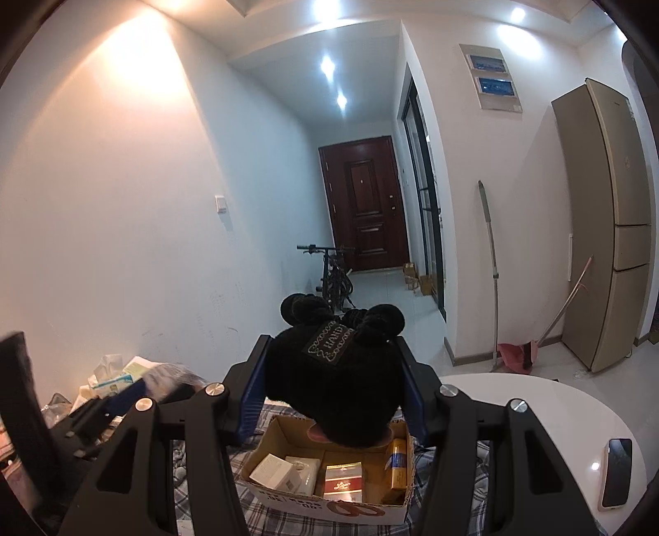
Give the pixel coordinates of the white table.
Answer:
(536,396)

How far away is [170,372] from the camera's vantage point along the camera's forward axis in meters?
0.163

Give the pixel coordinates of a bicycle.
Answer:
(334,276)

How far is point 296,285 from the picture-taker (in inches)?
92.25

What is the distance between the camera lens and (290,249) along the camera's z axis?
229.1cm

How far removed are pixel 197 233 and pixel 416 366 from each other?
122.8cm

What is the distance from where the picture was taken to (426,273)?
304.3 cm

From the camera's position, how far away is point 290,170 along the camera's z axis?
2486mm

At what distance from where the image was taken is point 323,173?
394.7 centimetres

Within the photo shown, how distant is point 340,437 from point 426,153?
8.250 ft

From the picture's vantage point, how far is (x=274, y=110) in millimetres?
2115

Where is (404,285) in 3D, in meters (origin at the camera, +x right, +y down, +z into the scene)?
(1.031, 0.127, 3.347)

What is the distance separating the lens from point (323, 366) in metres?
0.088

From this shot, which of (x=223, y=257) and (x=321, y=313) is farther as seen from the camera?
(x=223, y=257)

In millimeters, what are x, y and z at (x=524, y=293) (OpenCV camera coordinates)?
(1266, 116, 1279)

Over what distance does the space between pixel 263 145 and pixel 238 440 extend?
7.182ft

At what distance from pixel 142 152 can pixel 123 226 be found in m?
0.324

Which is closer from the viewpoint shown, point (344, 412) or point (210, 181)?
point (344, 412)

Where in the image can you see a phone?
[617, 472]

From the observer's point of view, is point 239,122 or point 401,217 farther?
point 401,217

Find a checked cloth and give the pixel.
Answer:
(247, 507)
